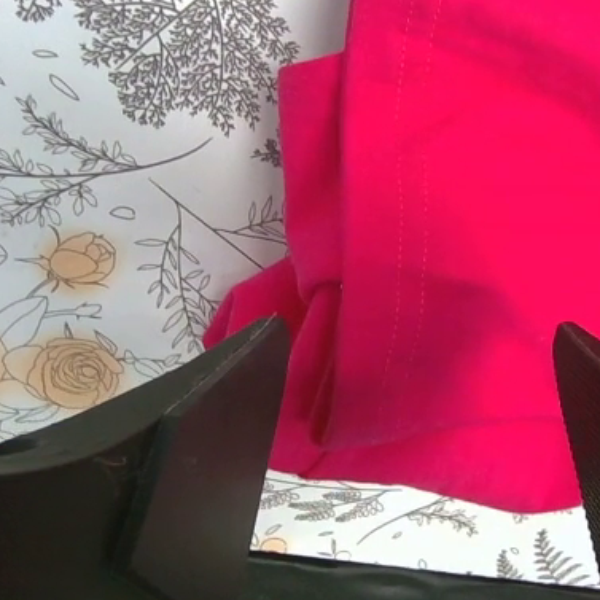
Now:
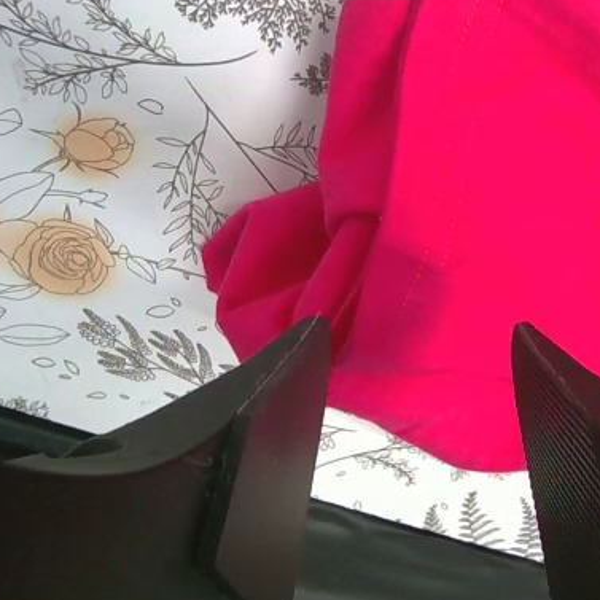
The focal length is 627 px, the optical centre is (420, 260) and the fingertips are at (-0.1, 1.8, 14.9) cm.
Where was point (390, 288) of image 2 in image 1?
[368, 346]
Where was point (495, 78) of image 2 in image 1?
[443, 113]
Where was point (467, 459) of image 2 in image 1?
[520, 502]
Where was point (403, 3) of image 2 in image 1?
[332, 61]
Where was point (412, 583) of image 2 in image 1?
out of view
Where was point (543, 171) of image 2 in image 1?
[520, 195]
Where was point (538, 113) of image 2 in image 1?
[500, 138]
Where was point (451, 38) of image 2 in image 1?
[386, 85]
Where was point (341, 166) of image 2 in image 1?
[308, 233]
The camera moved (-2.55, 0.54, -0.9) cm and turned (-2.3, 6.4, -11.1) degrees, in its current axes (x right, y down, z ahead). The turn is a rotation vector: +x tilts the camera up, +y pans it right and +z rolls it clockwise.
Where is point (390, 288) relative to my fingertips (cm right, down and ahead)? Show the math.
In image 1: (368, 346)
Lens distortion: small
Without the rotation = (368, 346) rotated by (2.3, -6.4, 11.1) degrees = (284, 303)
Disparity in x = 284 - 390 = -106 px
Pixels from centre = 284 - 420 = -136 px
Depth = (focal length · move right - pixels from centre · move ahead) / disparity = (627 · (-2.55) - (-136) · (-0.9)) / (-106) = (-1598.85 - 122.4) / (-106) = -1721.25 / (-106) = 16.2 cm
Right of the camera = (x - centre x) · depth / focal length = (390 - 420) · 16.2 / 627 = -0.8 cm
Down from the camera = (y - centre y) · depth / focal length = (288 - 260) · 16.2 / 627 = 0.7 cm
Offset = (right, down, depth) - fingertips = (-0.8, 0.7, 16.2) - (-0.1, 1.8, 14.9) = (-0.7, -1.1, 1.3) cm
Is that point where the fingertips would close? no
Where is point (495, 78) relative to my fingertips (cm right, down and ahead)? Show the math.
In image 1: (443, 113)
Lens distortion: small
Without the rotation = (443, 113) rotated by (2.3, -6.4, 11.1) degrees = (404, 87)
Disparity in x = 404 - 495 = -91 px
Pixels from centre = 404 - 420 = -16 px
Depth = (focal length · move right - pixels from centre · move ahead) / disparity = (627 · (-2.55) - (-16) · (-0.9)) / (-91) = (-1598.85 - 14.4) / (-91) = -1613.25 / (-91) = 17.7 cm
Right of the camera = (x - centre x) · depth / focal length = (495 - 420) · 17.7 / 627 = 2.1 cm
Down from the camera = (y - centre y) · depth / focal length = (78 - 260) · 17.7 / 627 = -5.1 cm
Offset = (right, down, depth) - fingertips = (2.1, -5.1, 17.7) - (-0.1, 1.8, 14.9) = (2.2, -6.9, 2.8) cm
Is that point where the fingertips would close? no
